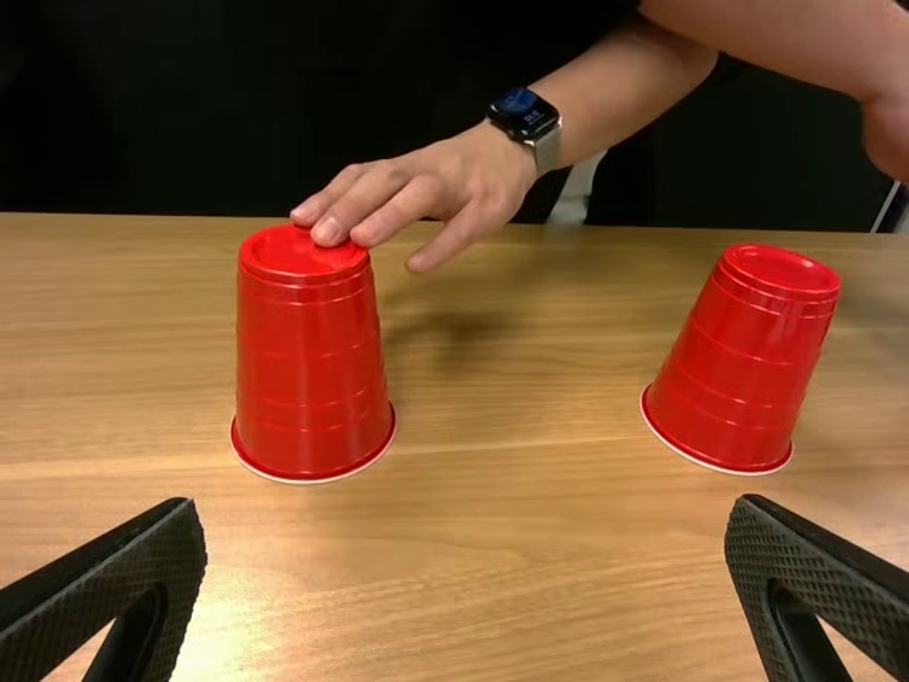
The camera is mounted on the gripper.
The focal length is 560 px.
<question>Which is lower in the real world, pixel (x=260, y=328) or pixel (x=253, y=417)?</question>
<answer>pixel (x=253, y=417)</answer>
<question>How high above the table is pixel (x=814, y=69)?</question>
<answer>roughly 8.0 in</answer>
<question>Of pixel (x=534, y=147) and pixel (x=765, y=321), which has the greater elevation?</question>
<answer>pixel (x=534, y=147)</answer>
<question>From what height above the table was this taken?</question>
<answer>roughly 9.0 in</answer>
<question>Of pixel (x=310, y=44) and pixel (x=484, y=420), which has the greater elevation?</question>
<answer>pixel (x=310, y=44)</answer>
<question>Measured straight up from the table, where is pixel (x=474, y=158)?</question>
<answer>roughly 5.4 in</answer>
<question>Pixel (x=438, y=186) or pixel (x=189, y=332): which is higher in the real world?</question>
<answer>pixel (x=438, y=186)</answer>
